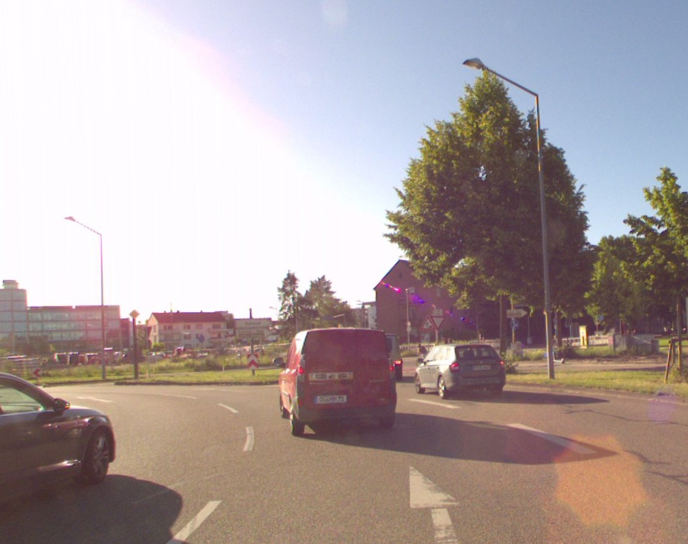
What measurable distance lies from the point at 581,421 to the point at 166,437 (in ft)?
23.4

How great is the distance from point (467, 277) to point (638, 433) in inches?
764

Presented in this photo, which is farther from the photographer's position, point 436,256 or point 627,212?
point 436,256

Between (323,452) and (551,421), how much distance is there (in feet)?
13.2

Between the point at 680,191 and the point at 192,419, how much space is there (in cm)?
1344

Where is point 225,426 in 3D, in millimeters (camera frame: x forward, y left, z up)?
(12228, 2096, -2918)

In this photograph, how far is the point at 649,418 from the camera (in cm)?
942

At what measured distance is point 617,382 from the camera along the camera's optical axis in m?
15.0

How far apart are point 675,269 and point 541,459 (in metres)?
10.3

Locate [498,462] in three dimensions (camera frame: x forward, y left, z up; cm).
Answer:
(717, -191, -230)

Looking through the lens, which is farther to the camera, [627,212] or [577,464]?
[627,212]

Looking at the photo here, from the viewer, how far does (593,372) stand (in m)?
19.4

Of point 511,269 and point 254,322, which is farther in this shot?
point 254,322

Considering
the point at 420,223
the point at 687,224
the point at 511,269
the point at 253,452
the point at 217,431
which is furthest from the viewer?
the point at 420,223

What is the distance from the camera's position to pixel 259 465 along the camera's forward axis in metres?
7.98

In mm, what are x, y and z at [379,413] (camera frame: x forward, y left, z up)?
(9791, -640, -2231)

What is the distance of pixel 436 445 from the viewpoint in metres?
8.45

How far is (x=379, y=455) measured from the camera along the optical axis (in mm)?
8039

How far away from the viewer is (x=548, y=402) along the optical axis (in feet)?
41.4

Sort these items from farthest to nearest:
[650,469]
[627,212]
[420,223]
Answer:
[420,223]
[627,212]
[650,469]

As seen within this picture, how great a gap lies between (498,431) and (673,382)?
7610mm

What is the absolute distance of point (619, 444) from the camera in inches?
292

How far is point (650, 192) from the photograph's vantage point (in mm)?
15711
